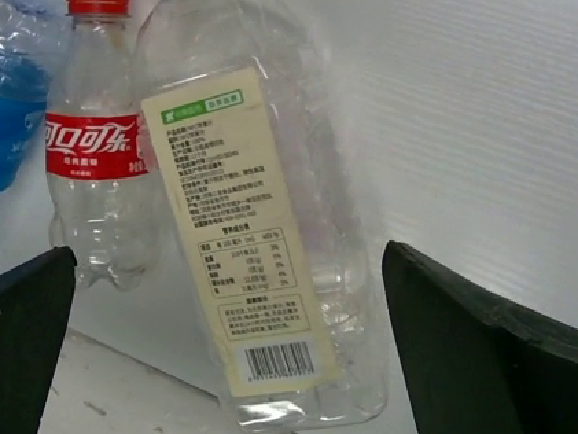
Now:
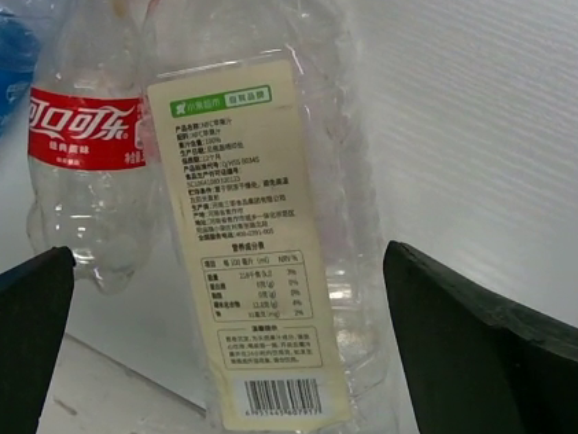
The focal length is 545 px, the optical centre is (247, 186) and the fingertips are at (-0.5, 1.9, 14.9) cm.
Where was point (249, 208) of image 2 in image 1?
[233, 195]
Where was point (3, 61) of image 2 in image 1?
[20, 93]
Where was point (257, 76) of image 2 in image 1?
[229, 83]
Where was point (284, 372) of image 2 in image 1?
[278, 338]
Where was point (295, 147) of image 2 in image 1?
[266, 139]
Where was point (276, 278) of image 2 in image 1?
[262, 253]
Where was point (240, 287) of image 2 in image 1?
[233, 265]
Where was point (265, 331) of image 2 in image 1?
[258, 302]
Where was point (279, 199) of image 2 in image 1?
[258, 185]
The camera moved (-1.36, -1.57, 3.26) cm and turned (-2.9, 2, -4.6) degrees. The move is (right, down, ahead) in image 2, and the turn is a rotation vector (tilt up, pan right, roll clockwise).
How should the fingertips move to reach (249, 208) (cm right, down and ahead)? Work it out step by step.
Match in image 1: (233, 195)
Lens distortion: small
Without the rotation = (233, 195) rotated by (2.9, -2, 4.6) degrees = (214, 166)
Parallax in y = 166 - 208 = -42 px
Pixels from centre = 166 - 186 = -20 px
Depth = (focal length * move down - pixels from centre * move ahead) / parallax = (545 * (-1.57) - (-20) * 3.26) / (-42) = (-855.65 - (-65.2)) / (-42) = -790.45 / (-42) = 18.8 cm
Right of the camera = (x - centre x) * depth / focal length = (249 - 247) * 18.8 / 545 = 0.1 cm
Down from the camera = (y - centre y) * depth / focal length = (208 - 186) * 18.8 / 545 = 0.8 cm
Offset = (right, down, depth) - fingertips = (0.1, 0.8, 18.8) - (-0.5, 1.9, 14.9) = (0.6, -1.1, 3.9) cm
Would closing now pinch that exact spot? no
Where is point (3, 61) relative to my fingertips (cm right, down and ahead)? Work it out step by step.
Match in image 1: (20, 93)
Lens distortion: small, but the parallax is too slight for a reliable depth
Depth by eye ≈ 23.7 cm
Right of the camera = (x - centre x) * depth / focal length = (3 - 247) * 23.7 / 545 = -10.6 cm
Down from the camera = (y - centre y) * depth / focal length = (61 - 186) * 23.7 / 545 = -5.4 cm
Offset = (right, down, depth) - fingertips = (-10.6, -5.4, 23.7) - (-0.5, 1.9, 14.9) = (-10.1, -7.3, 8.8) cm
Would closing now pinch that exact spot? no
